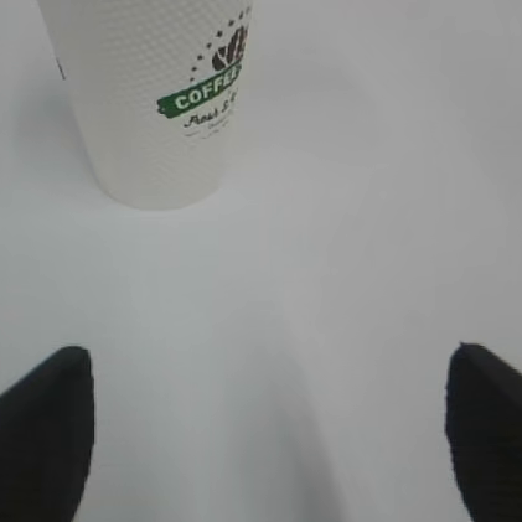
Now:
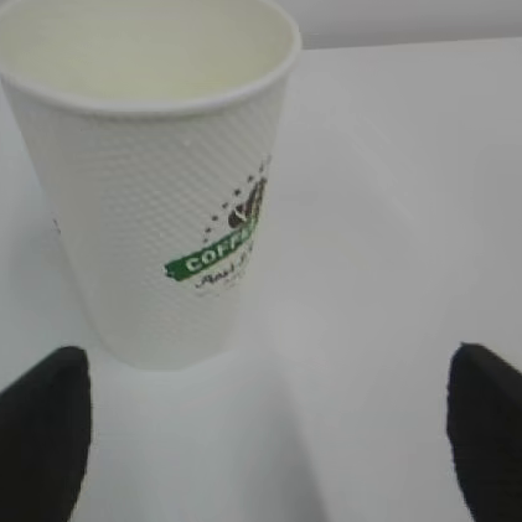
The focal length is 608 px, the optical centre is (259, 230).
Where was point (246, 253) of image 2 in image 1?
[229, 101]
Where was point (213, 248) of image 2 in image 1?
[199, 88]
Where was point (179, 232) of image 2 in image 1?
[169, 68]
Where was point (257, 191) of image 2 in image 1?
[237, 38]
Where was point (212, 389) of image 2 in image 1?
[199, 226]
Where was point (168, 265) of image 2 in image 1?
[159, 102]
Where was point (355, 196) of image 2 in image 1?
[332, 75]
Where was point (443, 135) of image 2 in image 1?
[418, 23]
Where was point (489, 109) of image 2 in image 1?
[464, 1]
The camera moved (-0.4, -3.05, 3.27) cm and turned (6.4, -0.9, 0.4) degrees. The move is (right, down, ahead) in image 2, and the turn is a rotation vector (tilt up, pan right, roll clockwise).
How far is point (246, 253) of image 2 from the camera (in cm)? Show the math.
Match in image 1: (229, 101)
Lens distortion: small
Corrected for the turn = (229, 101) rotated by (-6.4, 0.9, -0.4) degrees = (238, 171)
Shift in y = 171 - 253 = -82 px
Pixels from centre = 171 - 230 = -59 px
Depth = (focal length * move down - pixels from centre * move ahead) / shift = (608 * (-3.05) - (-59) * 3.27) / (-82) = (-1854.4 - (-192.93)) / (-82) = -1661.47 / (-82) = 20.3 cm
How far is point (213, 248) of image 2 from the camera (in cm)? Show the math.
Match in image 1: (199, 88)
Lens distortion: small
Corrected for the turn = (199, 88) rotated by (-6.4, 0.9, -0.4) degrees = (209, 159)
Shift in y = 159 - 248 = -89 px
Pixels from centre = 159 - 230 = -71 px
Depth = (focal length * move down - pixels from centre * move ahead) / shift = (608 * (-3.05) - (-71) * 3.27) / (-89) = (-1854.4 - (-232.17)) / (-89) = -1622.23 / (-89) = 18.2 cm
